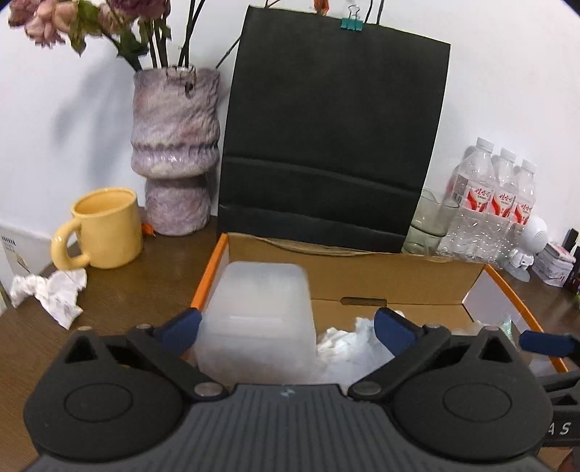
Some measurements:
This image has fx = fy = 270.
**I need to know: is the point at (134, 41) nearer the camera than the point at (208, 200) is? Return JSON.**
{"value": true}

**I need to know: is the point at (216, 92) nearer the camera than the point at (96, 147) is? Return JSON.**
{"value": true}

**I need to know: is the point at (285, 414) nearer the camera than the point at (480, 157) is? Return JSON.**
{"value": true}

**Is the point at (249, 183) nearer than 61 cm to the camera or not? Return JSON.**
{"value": true}

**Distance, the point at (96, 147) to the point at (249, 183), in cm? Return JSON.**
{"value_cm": 37.6}

